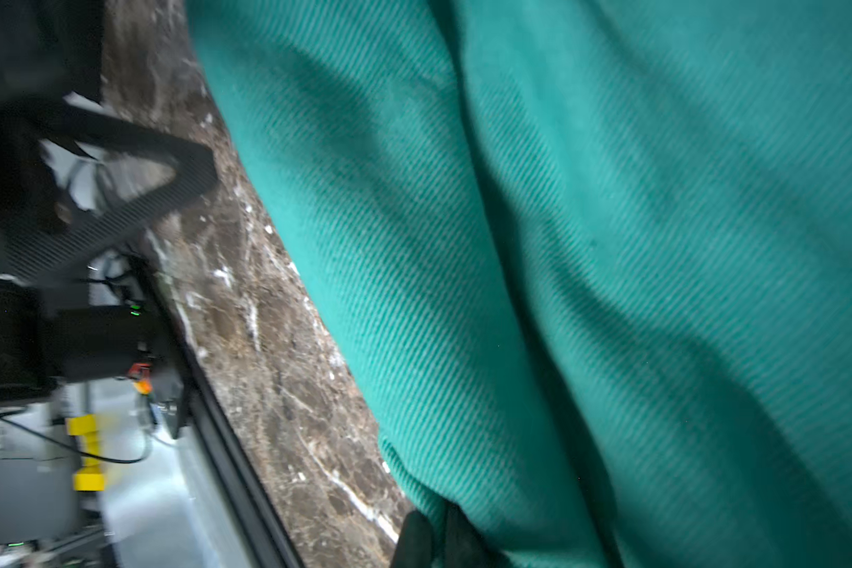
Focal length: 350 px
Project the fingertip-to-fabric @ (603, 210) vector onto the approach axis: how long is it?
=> Approximately 7 millimetres.
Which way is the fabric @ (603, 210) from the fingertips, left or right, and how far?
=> Right: 32 millimetres.
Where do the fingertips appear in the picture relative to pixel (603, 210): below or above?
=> Below.
